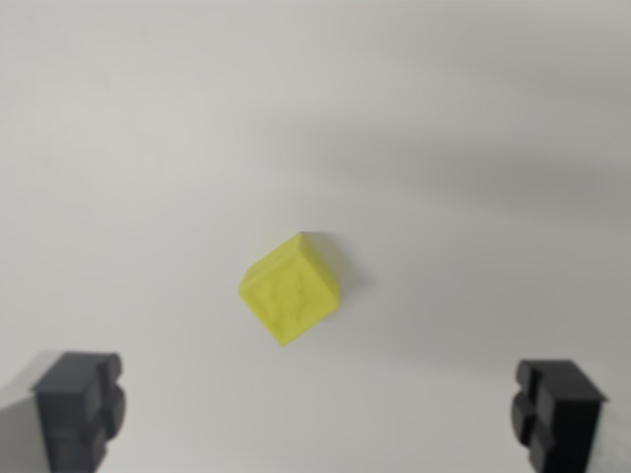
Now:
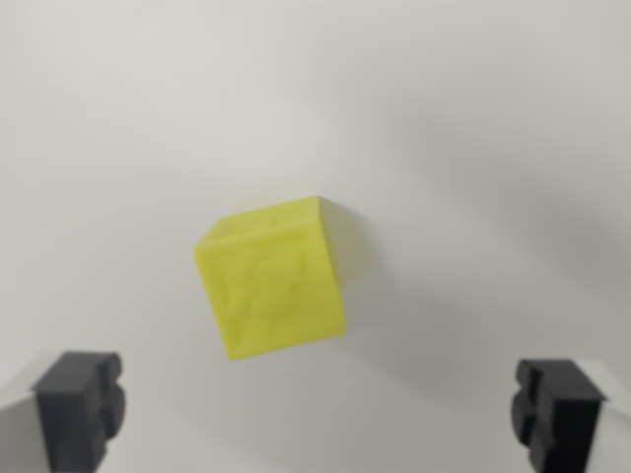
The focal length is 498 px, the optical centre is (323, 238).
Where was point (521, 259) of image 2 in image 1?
[442, 223]
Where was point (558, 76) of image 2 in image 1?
[415, 107]
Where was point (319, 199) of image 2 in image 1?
[302, 233]
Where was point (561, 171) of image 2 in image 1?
[443, 161]
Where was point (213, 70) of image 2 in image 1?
[213, 184]
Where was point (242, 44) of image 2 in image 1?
[223, 164]
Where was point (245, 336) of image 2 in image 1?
[285, 329]
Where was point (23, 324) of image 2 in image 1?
[158, 373]
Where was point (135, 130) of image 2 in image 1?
[182, 235]
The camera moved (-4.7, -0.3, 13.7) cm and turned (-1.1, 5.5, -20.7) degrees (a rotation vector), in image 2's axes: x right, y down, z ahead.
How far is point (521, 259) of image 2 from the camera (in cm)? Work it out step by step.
Match in image 1: (442, 223)
Lens distortion: small
With the camera's turn undone = (442, 223) rotated by (1.1, -5.5, 20.7) degrees = (393, 248)
Shift in x = 393 - 521 = -128 px
Pixels from centre = 393 - 323 = 70 px
Depth = (focal length · move right - pixels from centre · move ahead) / shift = (498 · (-4.7) - 70 · 13.7) / (-128) = (-2340.6 - 959) / (-128) = -3299.6 / (-128) = 25.8 cm
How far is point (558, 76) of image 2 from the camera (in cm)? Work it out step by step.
Match in image 1: (415, 107)
Lens distortion: small
With the camera's turn undone = (415, 107) rotated by (1.1, -5.5, 20.7) degrees = (409, 131)
Shift in x = 409 - 558 = -149 px
Pixels from centre = 409 - 323 = 86 px
Depth = (focal length · move right - pixels from centre · move ahead) / shift = (498 · (-4.7) - 86 · 13.7) / (-149) = (-2340.6 - 1178.2) / (-149) = -3518.8 / (-149) = 23.6 cm
